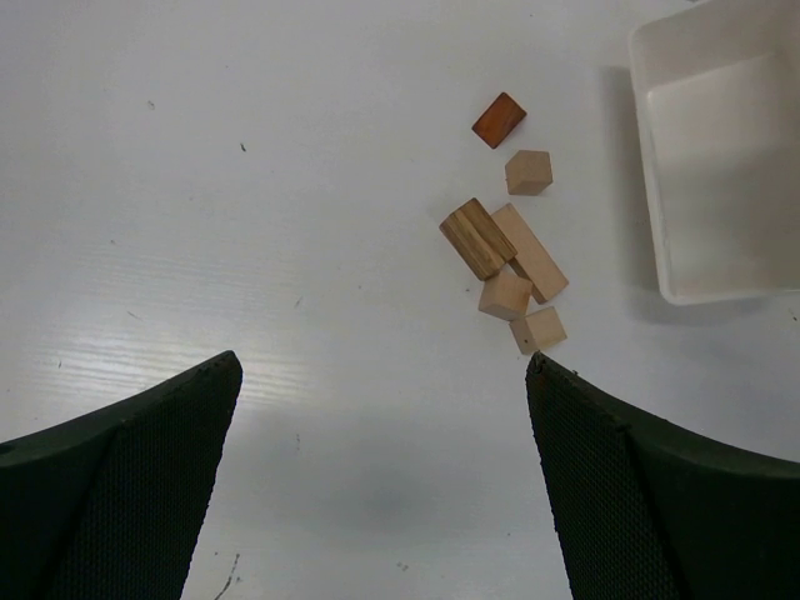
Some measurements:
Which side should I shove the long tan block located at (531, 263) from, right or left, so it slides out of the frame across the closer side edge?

left

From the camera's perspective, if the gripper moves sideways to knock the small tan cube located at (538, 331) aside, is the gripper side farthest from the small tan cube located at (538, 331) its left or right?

left

